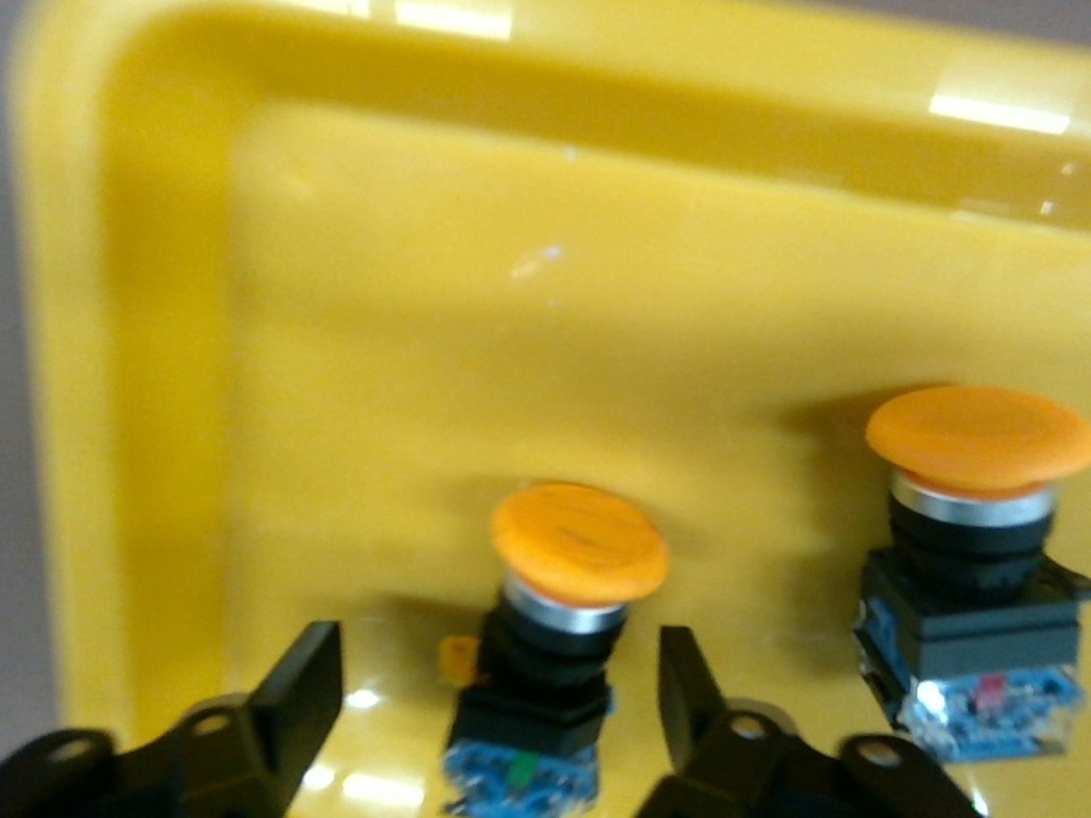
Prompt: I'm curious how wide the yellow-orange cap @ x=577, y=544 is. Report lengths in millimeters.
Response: ~39 mm

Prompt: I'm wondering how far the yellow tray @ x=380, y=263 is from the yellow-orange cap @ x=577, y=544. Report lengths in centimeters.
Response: ~7.6 cm

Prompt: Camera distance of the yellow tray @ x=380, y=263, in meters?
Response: ~0.146 m

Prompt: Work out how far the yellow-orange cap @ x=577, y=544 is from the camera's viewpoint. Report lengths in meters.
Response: ~0.145 m

